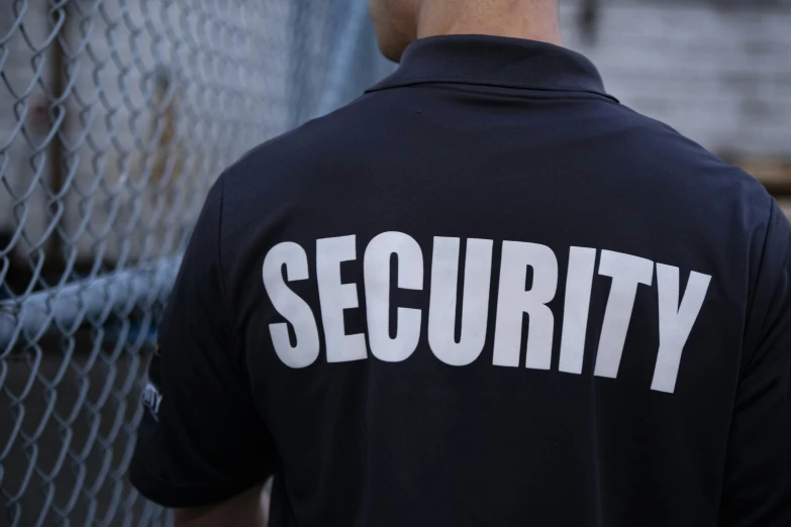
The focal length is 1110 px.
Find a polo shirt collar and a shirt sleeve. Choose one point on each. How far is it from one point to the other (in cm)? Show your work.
Polo shirt collar: at (495, 64), depth ~ 80.7 cm
Shirt sleeve: at (199, 391), depth ~ 85.8 cm
Offset in the image plane ~ 33.3 cm
Depth offset = 85.8 - 80.7 = 5.1 cm
Total distance = sqrt(offset in the image plane**2 + depth offset**2) = sqrt(33.3**2 + 5.1**2) = 33.7 cm
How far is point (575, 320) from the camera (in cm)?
77.1
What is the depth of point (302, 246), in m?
0.788
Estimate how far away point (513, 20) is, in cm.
82.4
